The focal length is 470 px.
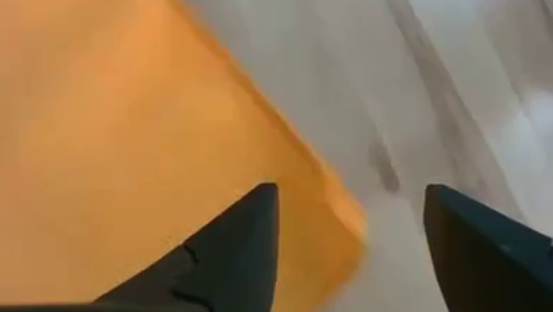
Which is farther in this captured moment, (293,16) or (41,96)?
(293,16)

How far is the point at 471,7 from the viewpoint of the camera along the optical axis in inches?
9.54

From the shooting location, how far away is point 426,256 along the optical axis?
20.2 cm

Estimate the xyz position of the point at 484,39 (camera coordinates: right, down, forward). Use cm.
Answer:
(11.2, -6.2, 24.0)

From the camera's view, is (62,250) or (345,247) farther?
(345,247)

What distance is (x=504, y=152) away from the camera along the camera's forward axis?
227 millimetres

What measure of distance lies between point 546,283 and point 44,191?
0.511ft

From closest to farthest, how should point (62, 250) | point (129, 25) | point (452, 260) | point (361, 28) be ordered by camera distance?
point (452, 260) → point (62, 250) → point (129, 25) → point (361, 28)

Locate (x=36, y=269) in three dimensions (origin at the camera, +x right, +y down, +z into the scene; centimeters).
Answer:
(-7.7, 3.6, 16.2)

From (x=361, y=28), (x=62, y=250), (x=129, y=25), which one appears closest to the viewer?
(x=62, y=250)

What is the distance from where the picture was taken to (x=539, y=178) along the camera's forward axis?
22.9 centimetres

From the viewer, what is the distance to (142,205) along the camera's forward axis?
0.175 meters

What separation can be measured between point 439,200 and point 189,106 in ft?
0.383

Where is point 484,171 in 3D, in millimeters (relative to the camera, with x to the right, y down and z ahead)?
(101, 7, 220)

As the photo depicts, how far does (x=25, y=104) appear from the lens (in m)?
0.171

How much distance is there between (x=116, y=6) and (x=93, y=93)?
3.7 centimetres

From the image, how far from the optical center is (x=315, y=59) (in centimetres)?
20.8

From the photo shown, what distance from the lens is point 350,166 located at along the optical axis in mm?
201

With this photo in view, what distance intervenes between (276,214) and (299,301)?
96mm

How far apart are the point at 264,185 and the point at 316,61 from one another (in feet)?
0.372

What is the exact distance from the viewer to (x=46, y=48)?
0.177 meters

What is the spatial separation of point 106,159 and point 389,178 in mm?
115
